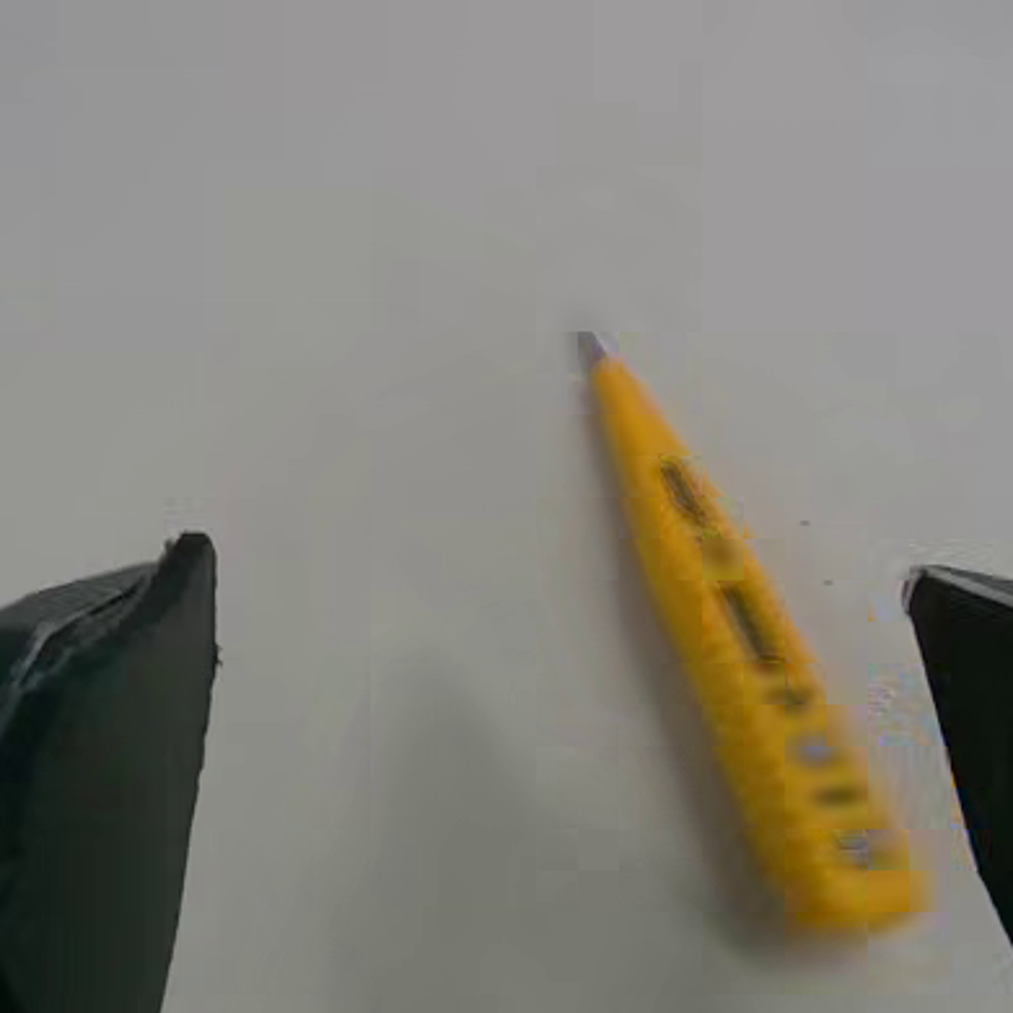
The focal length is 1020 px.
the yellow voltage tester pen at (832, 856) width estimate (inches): 0.6
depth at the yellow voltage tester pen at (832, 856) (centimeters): 12.7
